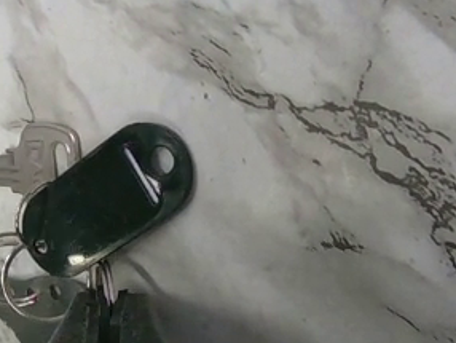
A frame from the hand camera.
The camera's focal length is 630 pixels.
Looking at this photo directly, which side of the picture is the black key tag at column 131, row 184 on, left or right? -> Left
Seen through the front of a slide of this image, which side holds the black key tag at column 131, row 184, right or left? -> Left
